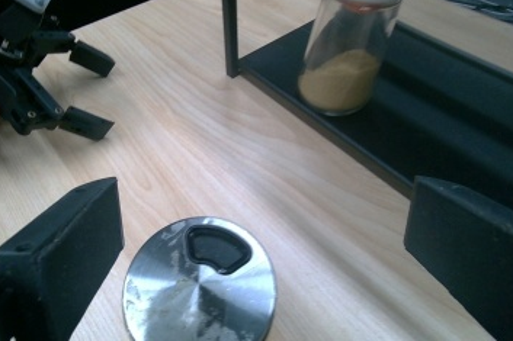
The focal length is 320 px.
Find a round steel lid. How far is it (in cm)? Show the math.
Position in the image: (198, 280)
Endpoints: (125, 278), (275, 278)
Size in the image = 275 - 125 = 150 px
Physical size ~ 5.0 cm
Distance from the camera = focal length * physical size / size in the image = 320 * 5.0 / 150 = 10.7 cm
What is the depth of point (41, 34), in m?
0.27
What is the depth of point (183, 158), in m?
0.26
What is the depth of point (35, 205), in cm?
23.8
